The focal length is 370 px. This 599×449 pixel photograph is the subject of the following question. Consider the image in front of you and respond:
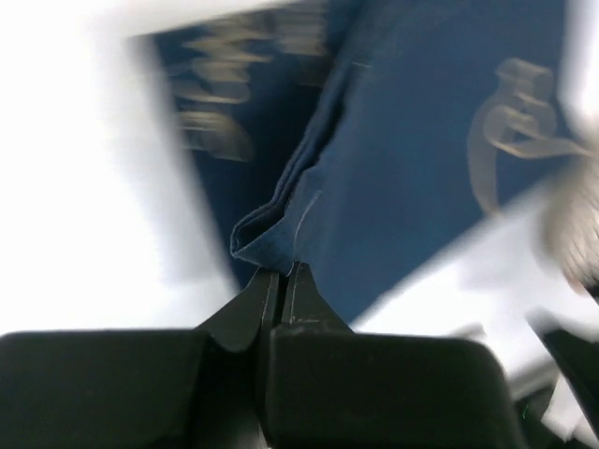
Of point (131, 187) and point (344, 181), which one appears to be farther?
point (344, 181)

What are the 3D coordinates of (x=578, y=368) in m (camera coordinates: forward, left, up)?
(0.226, -0.174, -0.087)

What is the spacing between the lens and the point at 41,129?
175 mm

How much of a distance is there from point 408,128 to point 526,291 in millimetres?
326

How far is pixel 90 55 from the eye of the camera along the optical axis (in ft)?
0.571

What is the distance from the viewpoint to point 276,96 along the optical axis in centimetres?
22.2

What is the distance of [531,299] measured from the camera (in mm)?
486

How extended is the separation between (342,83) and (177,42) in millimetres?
103

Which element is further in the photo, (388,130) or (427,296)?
(427,296)

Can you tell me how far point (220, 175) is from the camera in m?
0.224

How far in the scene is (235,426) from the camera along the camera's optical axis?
6.4 centimetres

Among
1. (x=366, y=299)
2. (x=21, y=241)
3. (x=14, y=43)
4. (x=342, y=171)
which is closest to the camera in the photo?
(x=14, y=43)

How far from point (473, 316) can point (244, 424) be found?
1.388ft

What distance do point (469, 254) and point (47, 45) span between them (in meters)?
0.379

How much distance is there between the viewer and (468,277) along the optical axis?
0.395 meters

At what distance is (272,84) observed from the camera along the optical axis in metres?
0.218

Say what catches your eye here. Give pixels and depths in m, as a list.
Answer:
- cloth [421,159]: 0.297 m

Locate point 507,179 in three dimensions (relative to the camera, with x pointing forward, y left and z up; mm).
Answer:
(356, -203, 48)
